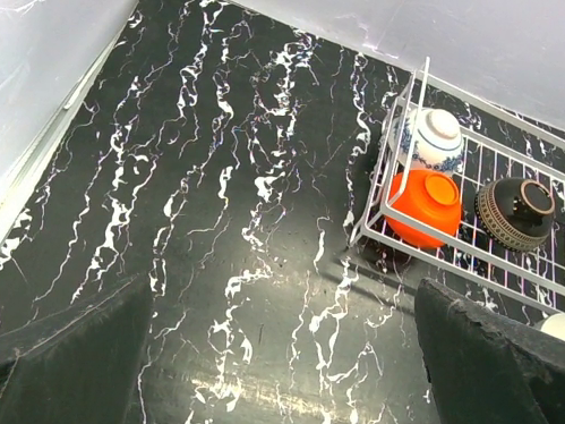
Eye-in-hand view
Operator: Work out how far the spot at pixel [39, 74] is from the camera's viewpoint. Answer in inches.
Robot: Close to 20.7 inches.
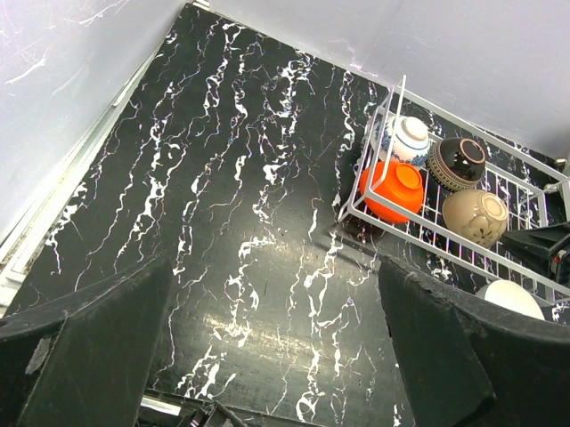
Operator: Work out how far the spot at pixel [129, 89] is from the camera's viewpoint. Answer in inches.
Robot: Close to 22.8 inches.
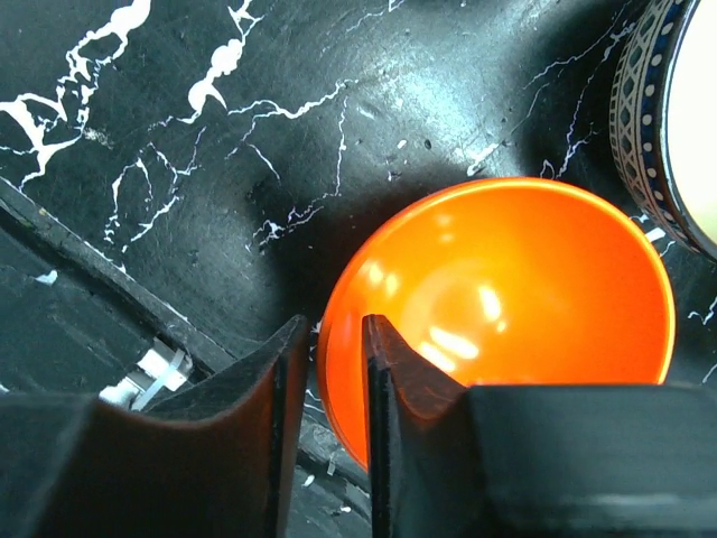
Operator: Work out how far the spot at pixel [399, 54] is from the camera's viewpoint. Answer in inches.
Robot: Close to 6.3 inches.
